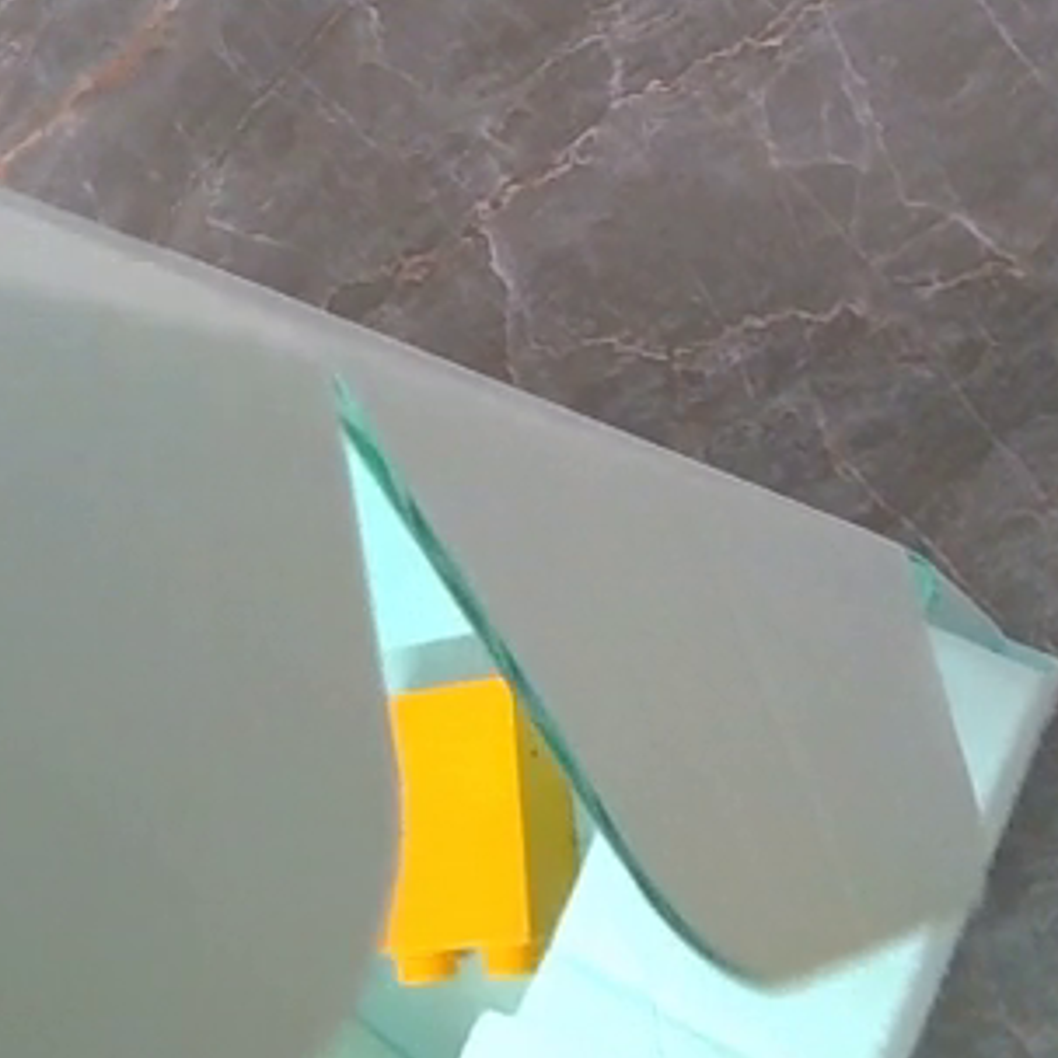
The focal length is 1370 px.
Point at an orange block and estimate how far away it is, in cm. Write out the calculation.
Pixel: (487, 839)
Endpoints: (476, 950), (488, 682)
Span in the image = √((488 - 476)² + (950 - 682)²) = 268 px
Actual span ≈ 3.9 cm
Distance from the camera = focal length · actual span / span in the image = 1370 · 3.9 / 268 = 19.9 cm
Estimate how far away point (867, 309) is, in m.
0.21
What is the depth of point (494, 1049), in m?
0.16
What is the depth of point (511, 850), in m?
0.20
